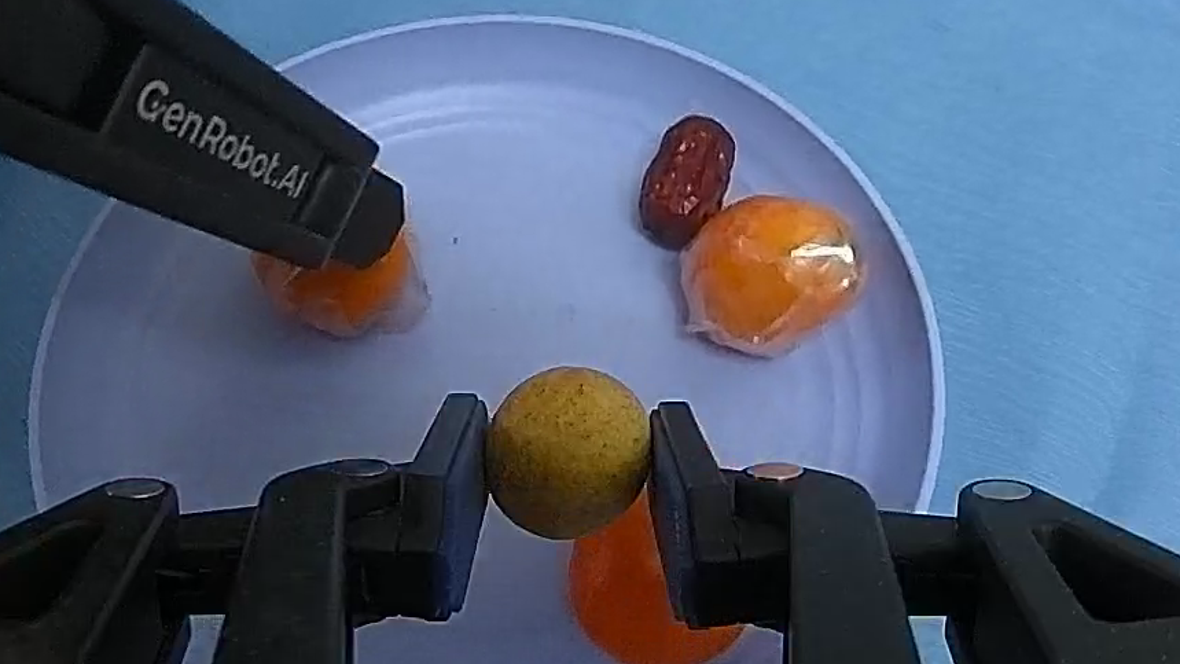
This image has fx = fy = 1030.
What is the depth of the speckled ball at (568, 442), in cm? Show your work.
Actual size ~ 2.3 cm
Edges: (568, 367), (568, 540)
Apparent size = 540 - 367 = 173 px
Depth = focal length * actual size / apparent size = 1030 * 2.3 / 173 = 13.7 cm
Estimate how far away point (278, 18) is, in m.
0.305
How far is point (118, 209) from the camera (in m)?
0.232
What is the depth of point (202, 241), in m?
0.245
